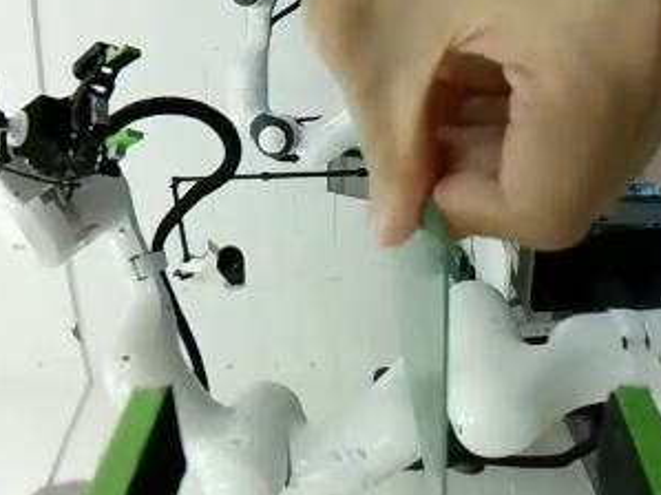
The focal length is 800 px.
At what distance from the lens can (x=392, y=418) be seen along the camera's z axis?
36.87 inches

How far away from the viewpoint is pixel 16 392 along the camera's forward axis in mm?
3753

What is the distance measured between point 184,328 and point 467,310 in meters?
0.407

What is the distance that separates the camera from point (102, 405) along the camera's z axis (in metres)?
3.714

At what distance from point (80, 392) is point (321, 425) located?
3.110m

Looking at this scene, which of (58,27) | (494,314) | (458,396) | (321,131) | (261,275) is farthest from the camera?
(261,275)

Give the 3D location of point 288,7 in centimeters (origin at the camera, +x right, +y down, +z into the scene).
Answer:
(-11.7, -64.2, 205.7)

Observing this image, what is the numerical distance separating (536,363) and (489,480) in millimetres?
2694

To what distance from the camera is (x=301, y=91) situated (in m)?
3.171

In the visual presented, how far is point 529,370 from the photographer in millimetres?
854

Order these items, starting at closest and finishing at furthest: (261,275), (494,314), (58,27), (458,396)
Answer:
(458,396)
(494,314)
(58,27)
(261,275)

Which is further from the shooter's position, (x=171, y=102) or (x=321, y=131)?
(x=321, y=131)

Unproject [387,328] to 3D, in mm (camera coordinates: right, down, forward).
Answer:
(262, 374, 3636)

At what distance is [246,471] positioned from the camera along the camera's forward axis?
94.5 cm

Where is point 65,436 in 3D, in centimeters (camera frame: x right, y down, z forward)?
(-123.9, 89.3, 349.8)

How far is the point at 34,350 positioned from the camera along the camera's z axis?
3.753m

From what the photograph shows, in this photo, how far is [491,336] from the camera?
896mm

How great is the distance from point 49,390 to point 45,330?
12.95 inches

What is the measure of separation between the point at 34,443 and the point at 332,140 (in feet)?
7.735

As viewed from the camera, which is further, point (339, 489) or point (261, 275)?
point (261, 275)

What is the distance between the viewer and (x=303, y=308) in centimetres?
359.5

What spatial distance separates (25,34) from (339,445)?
2718mm

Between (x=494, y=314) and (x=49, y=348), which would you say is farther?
(x=49, y=348)
